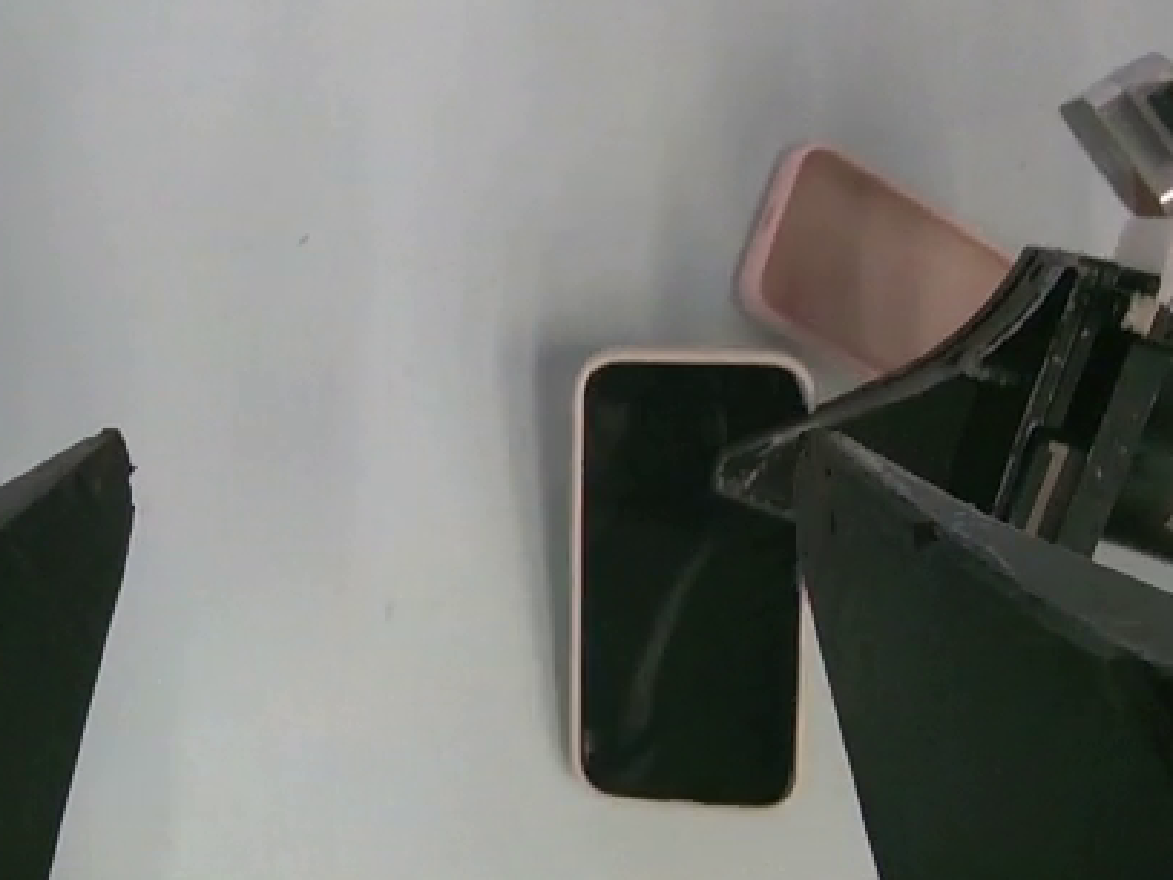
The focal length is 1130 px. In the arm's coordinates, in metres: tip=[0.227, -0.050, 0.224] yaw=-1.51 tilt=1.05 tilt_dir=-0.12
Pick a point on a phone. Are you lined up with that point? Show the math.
Phone: pixel (682, 579)
Going straight down, the gripper lands at: (262, 483)
Offset right in the image ≈ 0.143 m
Offset up in the image ≈ -0.033 m
Image right, in the arm's axes = (cos(yaw), sin(yaw)) = (cos(-1.51), sin(-1.51)) = (0.061, -0.998)
Image up, in the arm's axes = (-sin(yaw), cos(yaw)) = (0.998, 0.061)
Move = offset right × image right + offset up × image up = 0.143 × (0.061, -0.998) + (-0.033) × (0.998, 0.061) = (-0.024, -0.145) m
New position = tip + move = (0.227, -0.050) + (-0.024, -0.145) = (0.203, -0.195) m
Length of the move = √((-0.024)² + (-0.145)²) = 0.147 m
Lined up (within 0.02 m)? 0.147 ≥ 0.02, so no
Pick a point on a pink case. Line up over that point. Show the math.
Pink case: pixel (855, 266)
Going straight down, the gripper lands at: (262, 483)
Offset right in the image ≈ 0.223 m
Offset up in the image ≈ 0.083 m
Image right, in the arm's axes = (cos(yaw), sin(yaw)) = (cos(-1.51), sin(-1.51)) = (0.061, -0.998)
Image up, in the arm's axes = (-sin(yaw), cos(yaw)) = (0.998, 0.061)
Move = offset right × image right + offset up × image up = 0.223 × (0.061, -0.998) + 0.083 × (0.998, 0.061) = (0.096, -0.217) m
New position = tip + move = (0.227, -0.050) + (0.096, -0.217) = (0.323, -0.267) m
Length of the move = √(0.096² + (-0.217)²) = 0.237 m
Lined up to begin with (within 0.02 m)? 0.237 ≥ 0.02, so no
